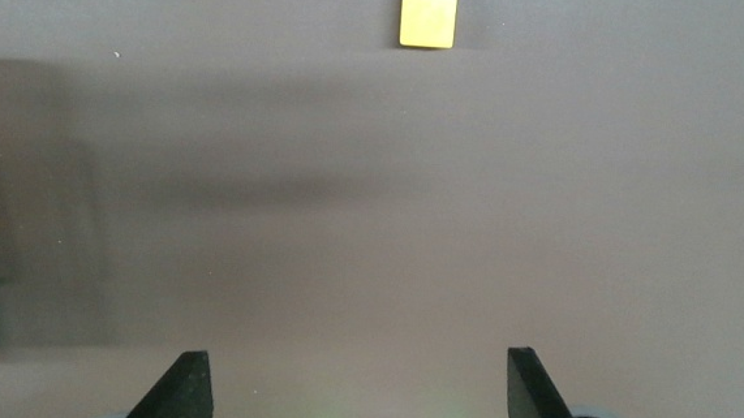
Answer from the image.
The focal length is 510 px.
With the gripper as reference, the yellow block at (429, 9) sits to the right.
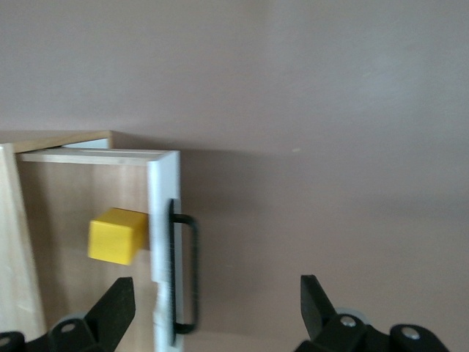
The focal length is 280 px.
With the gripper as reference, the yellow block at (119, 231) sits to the left.
